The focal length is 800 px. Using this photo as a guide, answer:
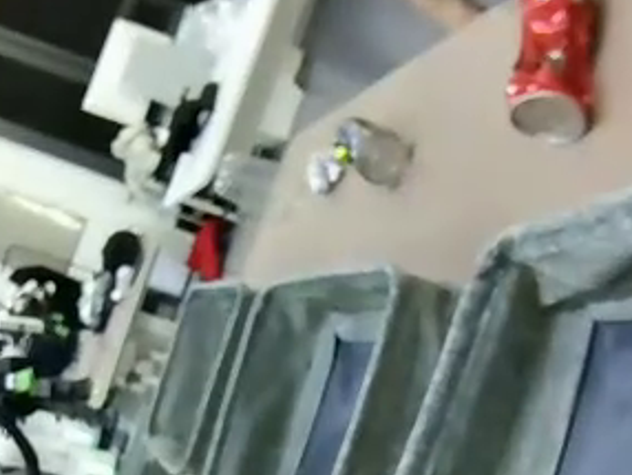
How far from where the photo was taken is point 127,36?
5316 mm

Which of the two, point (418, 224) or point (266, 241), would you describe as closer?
point (418, 224)

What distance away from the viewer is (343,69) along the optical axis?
4095mm

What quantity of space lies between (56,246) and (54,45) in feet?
5.02

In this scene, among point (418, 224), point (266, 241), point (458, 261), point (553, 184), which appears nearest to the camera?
point (553, 184)

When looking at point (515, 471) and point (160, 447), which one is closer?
point (515, 471)

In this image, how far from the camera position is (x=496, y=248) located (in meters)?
0.43

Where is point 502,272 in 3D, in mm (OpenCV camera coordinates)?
(104, 17, 442)

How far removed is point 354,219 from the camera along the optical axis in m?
0.87

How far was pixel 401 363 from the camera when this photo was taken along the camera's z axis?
511mm

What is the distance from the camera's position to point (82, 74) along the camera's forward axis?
5.96 meters

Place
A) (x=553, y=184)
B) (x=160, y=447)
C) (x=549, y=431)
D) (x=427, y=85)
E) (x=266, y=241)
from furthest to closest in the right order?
(x=266, y=241)
(x=160, y=447)
(x=427, y=85)
(x=553, y=184)
(x=549, y=431)

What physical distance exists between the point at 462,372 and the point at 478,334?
0.02 metres

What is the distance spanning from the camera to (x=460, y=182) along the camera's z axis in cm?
66.6

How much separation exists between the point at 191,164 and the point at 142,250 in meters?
0.37

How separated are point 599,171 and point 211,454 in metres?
0.44

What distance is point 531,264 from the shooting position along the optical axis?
0.43 meters

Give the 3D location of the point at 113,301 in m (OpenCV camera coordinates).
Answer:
(-0.668, 0.208, 2.617)

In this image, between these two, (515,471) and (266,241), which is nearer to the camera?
(515,471)

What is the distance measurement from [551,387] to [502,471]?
0.177 feet

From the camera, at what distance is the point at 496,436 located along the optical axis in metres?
0.43

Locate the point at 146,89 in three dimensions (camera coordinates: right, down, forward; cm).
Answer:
(-112.3, -102.8, 539.1)

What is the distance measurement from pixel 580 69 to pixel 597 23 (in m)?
0.05
